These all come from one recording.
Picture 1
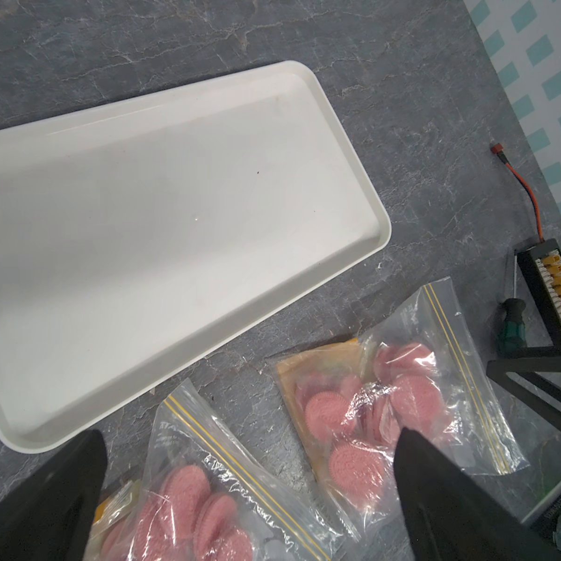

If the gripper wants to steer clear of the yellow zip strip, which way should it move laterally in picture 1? right
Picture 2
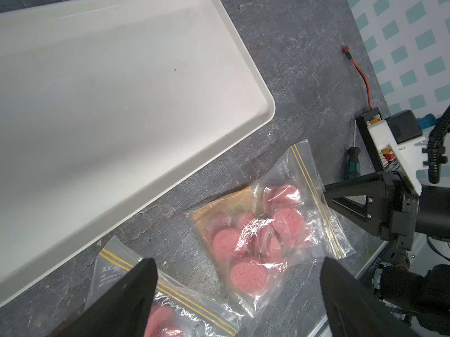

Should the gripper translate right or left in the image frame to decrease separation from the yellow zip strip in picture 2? right
